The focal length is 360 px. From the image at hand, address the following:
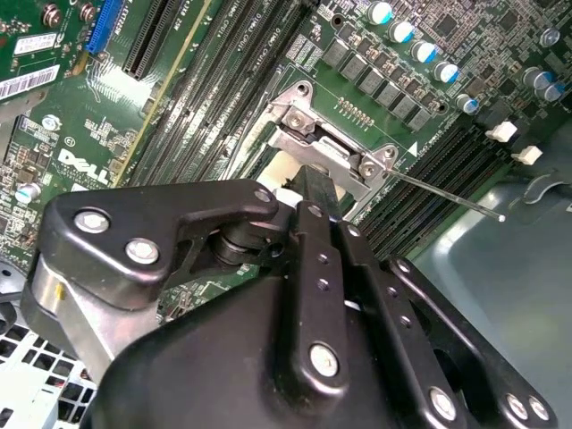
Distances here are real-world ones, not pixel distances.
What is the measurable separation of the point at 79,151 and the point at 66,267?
13.7 cm

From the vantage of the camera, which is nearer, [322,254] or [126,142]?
[322,254]

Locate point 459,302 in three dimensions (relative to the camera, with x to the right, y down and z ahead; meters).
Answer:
(0.091, 0.046, 0.182)

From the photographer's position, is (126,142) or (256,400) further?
(126,142)

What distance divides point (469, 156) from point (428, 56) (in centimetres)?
6.1

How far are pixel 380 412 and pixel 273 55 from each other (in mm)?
144

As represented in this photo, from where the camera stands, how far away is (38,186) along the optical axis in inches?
7.54

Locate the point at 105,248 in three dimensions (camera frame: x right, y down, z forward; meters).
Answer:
(-0.033, 0.007, 0.065)

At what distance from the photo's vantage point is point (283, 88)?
166mm

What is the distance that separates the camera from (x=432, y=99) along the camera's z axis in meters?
0.169

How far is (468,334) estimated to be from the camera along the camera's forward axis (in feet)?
0.326

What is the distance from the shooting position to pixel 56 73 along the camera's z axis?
0.444 feet

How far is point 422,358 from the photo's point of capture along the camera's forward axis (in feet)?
0.243

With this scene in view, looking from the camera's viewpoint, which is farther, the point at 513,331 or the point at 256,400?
the point at 513,331

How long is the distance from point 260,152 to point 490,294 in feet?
0.436

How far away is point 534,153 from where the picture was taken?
167 mm

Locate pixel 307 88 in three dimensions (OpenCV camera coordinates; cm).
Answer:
(1.1, -5.9, 16.7)

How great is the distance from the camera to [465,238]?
204 mm

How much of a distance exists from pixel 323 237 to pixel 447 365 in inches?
1.97

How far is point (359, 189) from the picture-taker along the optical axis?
0.182 meters

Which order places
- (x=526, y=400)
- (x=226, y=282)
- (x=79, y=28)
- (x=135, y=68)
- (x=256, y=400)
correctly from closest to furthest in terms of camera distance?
1. (x=256, y=400)
2. (x=526, y=400)
3. (x=79, y=28)
4. (x=135, y=68)
5. (x=226, y=282)

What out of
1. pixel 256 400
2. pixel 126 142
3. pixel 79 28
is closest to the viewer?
pixel 256 400

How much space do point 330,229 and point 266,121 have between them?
7.7 centimetres
